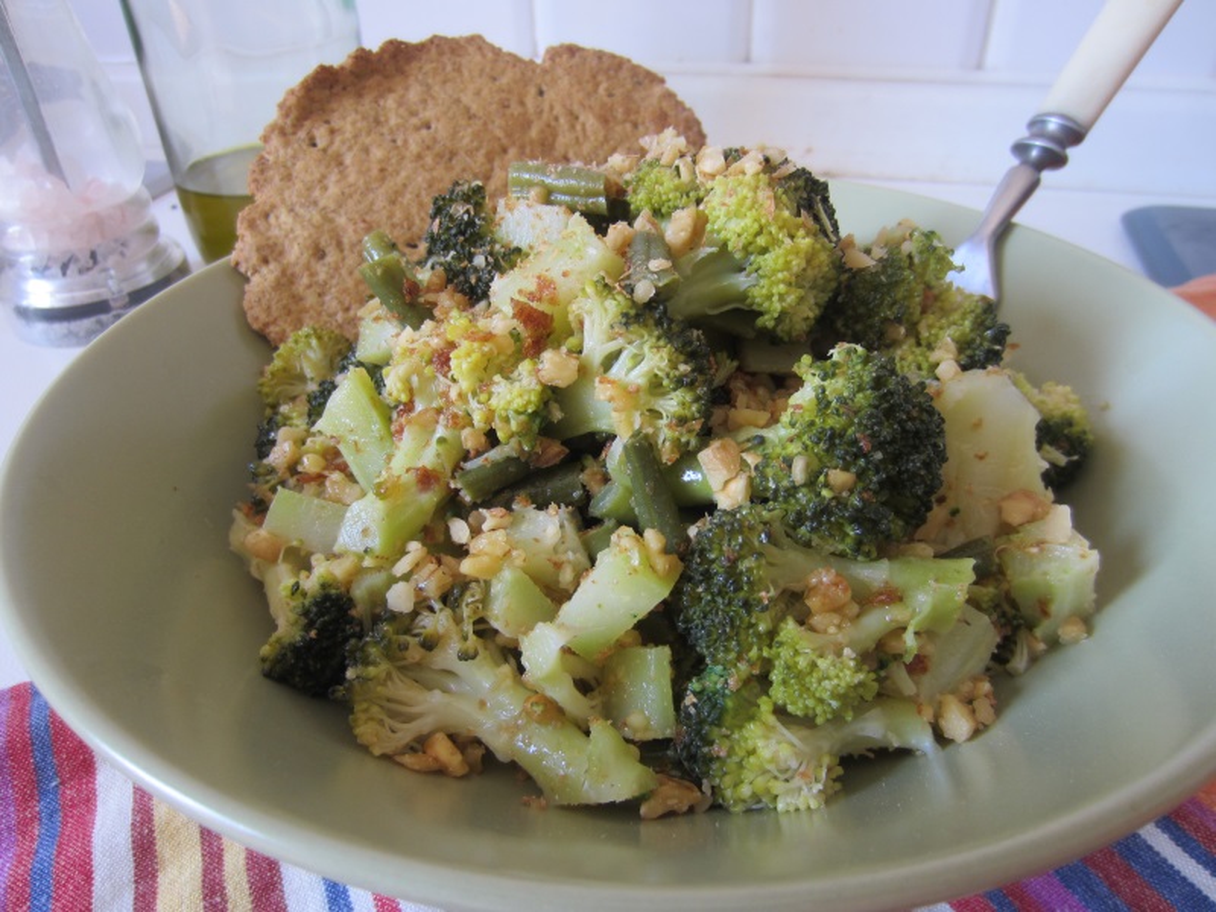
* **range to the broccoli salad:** 24.3 cm
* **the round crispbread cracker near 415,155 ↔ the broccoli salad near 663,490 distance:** 13.6 cm
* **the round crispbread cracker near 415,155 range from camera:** 33.6 cm
